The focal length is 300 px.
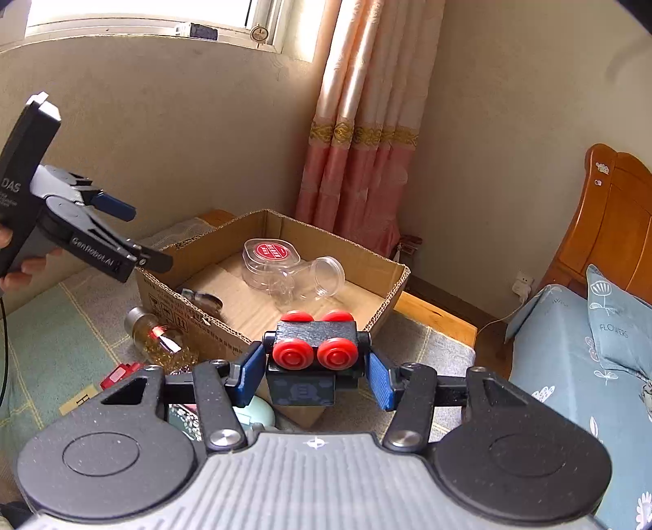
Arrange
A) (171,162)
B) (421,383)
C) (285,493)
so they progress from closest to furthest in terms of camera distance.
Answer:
(285,493), (421,383), (171,162)

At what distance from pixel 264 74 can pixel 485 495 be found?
2.331 feet

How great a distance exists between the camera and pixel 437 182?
122.1 cm

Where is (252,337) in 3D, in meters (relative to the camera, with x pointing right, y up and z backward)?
(-0.074, -0.066, -0.336)

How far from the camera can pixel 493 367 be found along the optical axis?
1093 mm

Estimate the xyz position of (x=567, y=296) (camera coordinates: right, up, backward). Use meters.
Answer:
(0.921, -0.063, -0.834)

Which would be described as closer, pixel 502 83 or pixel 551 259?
pixel 502 83

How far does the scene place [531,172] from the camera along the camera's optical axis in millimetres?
968

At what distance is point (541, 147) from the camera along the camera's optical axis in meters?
0.90

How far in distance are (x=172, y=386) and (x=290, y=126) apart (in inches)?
29.66

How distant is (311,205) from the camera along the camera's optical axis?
814 millimetres

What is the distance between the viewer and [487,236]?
3.913 ft

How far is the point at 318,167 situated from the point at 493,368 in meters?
1.06

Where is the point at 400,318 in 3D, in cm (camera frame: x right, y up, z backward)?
(12.2, -5.7, -43.1)

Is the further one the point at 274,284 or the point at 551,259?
the point at 551,259

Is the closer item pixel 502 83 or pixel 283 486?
pixel 283 486

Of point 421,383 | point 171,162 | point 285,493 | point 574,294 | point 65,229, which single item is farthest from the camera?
point 574,294

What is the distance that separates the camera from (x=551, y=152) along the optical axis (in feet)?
2.89

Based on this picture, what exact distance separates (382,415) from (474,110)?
1.24 m

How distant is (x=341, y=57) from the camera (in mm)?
571

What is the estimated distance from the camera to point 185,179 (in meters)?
0.52

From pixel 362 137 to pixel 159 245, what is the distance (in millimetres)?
566

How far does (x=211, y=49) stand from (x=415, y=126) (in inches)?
30.51
